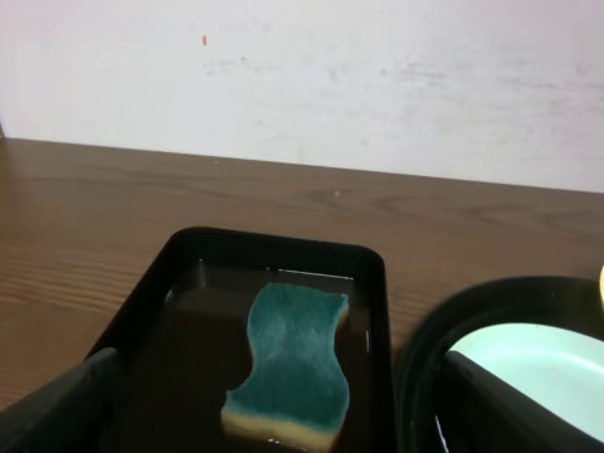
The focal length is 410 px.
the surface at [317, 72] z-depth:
53.9 centimeters
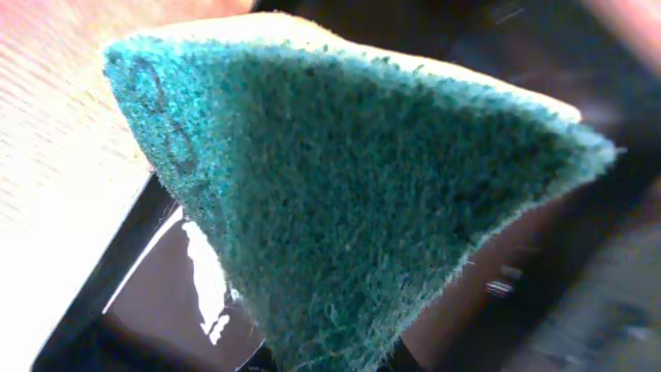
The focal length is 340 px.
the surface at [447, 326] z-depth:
19.6 centimeters
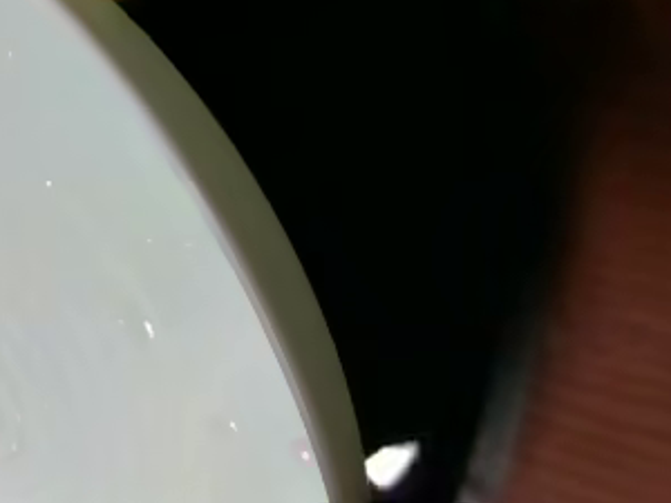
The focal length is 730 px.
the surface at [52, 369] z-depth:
12.3 centimeters
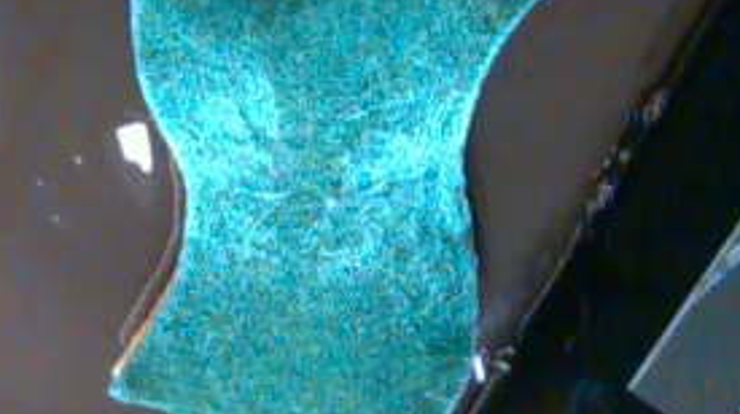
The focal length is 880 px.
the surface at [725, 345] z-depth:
21.0 centimeters
